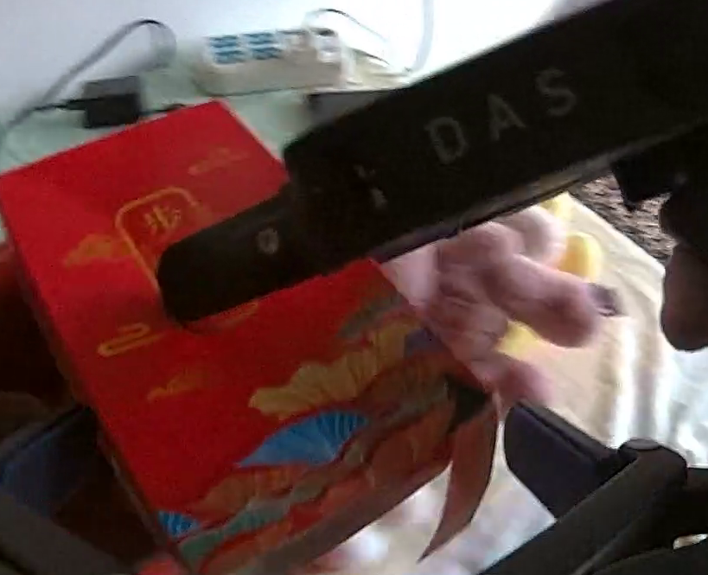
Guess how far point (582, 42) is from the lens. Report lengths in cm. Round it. I'd estimate 8 centimetres.
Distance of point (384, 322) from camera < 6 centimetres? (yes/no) No.
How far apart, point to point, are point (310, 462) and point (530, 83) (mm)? They're about 79 millimetres apart.
